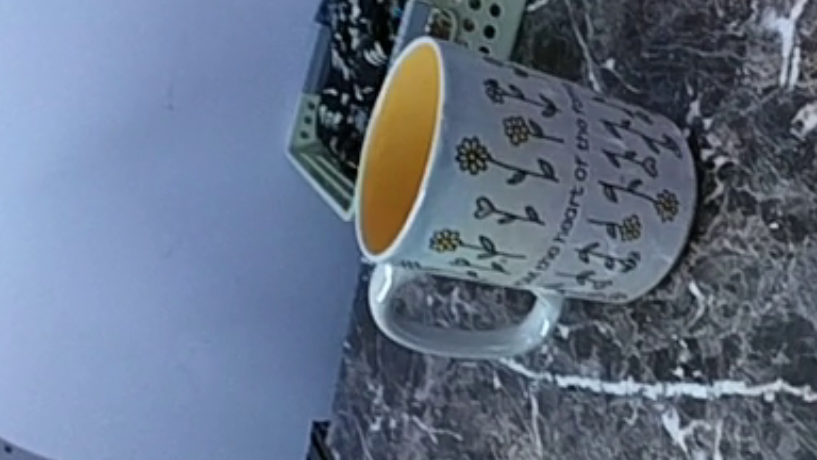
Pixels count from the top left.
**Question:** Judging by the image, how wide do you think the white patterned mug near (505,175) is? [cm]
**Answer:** 13.5

